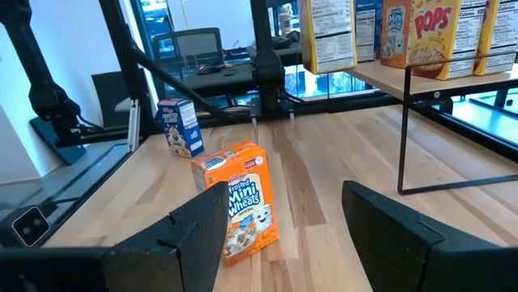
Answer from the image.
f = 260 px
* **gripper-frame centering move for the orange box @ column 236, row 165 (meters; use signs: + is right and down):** [-0.04, +0.06]
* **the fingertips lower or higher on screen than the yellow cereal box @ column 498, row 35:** lower
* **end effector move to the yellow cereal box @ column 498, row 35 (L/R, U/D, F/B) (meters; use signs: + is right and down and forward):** [+0.28, -0.07, +0.26]
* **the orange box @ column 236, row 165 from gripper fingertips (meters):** 0.17
